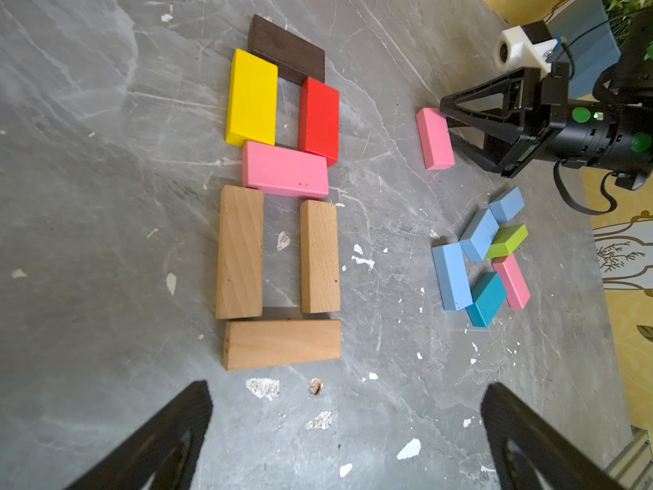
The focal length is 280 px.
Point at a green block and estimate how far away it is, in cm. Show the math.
Location: (511, 235)
Edges: (489, 258), (521, 224)
Size in the image = √((521 − 489)² + (258 − 224)²) = 47 px
Physical size ≈ 5.7 cm
Distance = focal length × physical size / size in the image = 280 × 5.7 / 47 = 34.0 cm
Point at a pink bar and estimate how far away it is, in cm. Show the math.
Location: (285, 172)
Edges: (242, 163), (328, 182)
Size in the image = √((328 − 242)² + (182 − 163)²) = 88 px
Physical size ≈ 6.1 cm
Distance = focal length × physical size / size in the image = 280 × 6.1 / 88 = 19.4 cm
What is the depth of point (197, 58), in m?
0.19
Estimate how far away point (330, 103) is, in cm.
22.6
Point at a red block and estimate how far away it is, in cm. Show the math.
Location: (318, 135)
Edges: (318, 154), (320, 82)
Size in the image = √((320 − 318)² + (154 − 82)²) = 72 px
Physical size ≈ 5.8 cm
Distance = focal length × physical size / size in the image = 280 × 5.8 / 72 = 22.6 cm
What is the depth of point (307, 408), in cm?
18.7
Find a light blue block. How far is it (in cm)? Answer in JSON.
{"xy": [449, 263], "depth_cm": 27.6}
